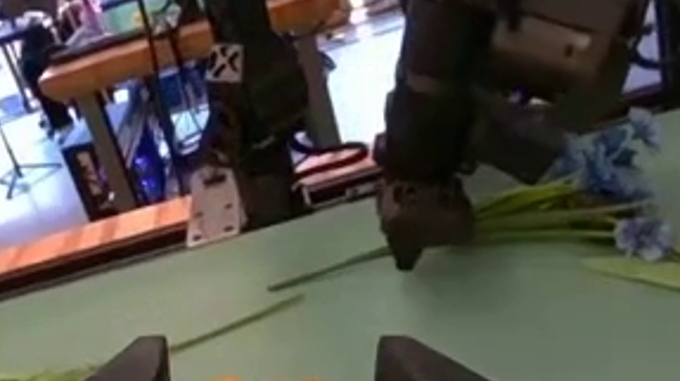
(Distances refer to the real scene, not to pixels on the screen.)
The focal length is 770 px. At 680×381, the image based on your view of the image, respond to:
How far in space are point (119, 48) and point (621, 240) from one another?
1.646 meters

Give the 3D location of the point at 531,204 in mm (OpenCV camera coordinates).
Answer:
(138, 12, 602)

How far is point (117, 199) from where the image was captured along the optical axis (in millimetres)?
2101

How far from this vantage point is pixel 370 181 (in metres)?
0.733

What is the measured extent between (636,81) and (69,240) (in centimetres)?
59.2

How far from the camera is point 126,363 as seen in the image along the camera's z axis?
0.091m

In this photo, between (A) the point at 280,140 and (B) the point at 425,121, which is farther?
(A) the point at 280,140

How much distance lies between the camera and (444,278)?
0.573 m

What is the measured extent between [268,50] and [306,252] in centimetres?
16.9

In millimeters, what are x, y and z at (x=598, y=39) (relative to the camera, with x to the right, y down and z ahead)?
(131, -78, 437)

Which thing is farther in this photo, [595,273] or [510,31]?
[595,273]

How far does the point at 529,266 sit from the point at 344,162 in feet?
0.828

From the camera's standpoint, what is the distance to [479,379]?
0.093 meters

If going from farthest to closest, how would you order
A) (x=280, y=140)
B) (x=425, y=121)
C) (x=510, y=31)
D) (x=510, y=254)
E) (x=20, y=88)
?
(x=20, y=88) > (x=280, y=140) > (x=510, y=254) > (x=425, y=121) > (x=510, y=31)

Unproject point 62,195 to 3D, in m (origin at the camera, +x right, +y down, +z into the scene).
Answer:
(-1.355, 0.019, 3.598)

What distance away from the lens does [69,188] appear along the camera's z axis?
3681mm

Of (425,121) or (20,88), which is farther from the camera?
(20,88)

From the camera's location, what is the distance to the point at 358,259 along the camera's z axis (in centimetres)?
62.3

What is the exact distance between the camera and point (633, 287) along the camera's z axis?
51.6 centimetres

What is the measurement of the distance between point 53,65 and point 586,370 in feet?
6.116

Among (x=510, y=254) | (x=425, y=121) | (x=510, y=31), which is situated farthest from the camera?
(x=510, y=254)

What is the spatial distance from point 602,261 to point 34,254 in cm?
56.9

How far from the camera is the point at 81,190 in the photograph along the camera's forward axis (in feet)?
9.191
